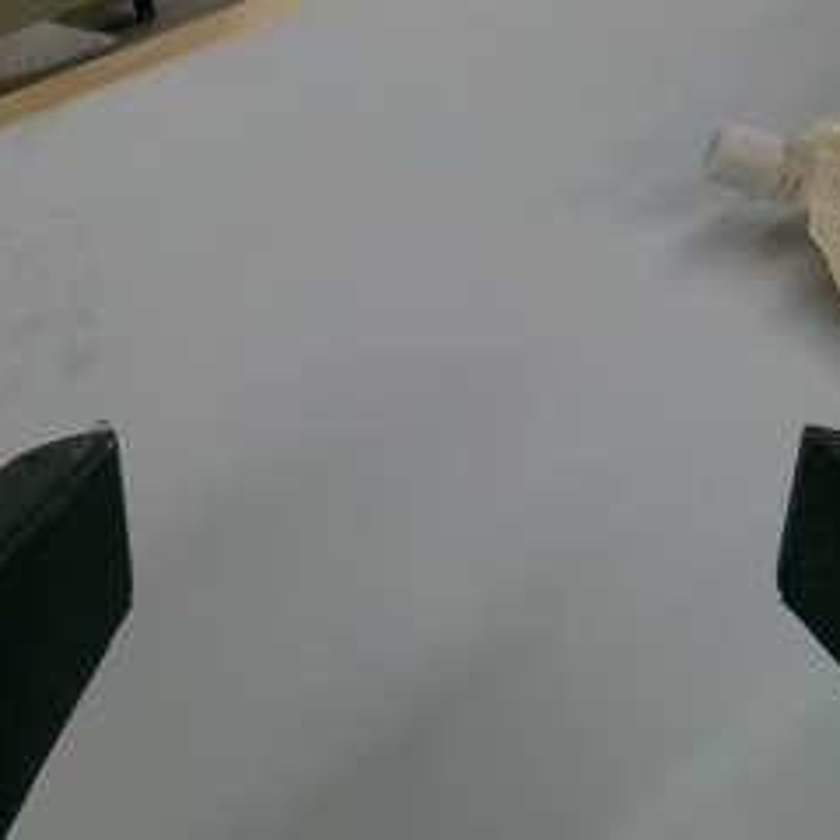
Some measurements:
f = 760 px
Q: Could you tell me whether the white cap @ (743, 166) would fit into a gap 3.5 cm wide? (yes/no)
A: yes
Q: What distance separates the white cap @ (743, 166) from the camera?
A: roughly 22.2 cm
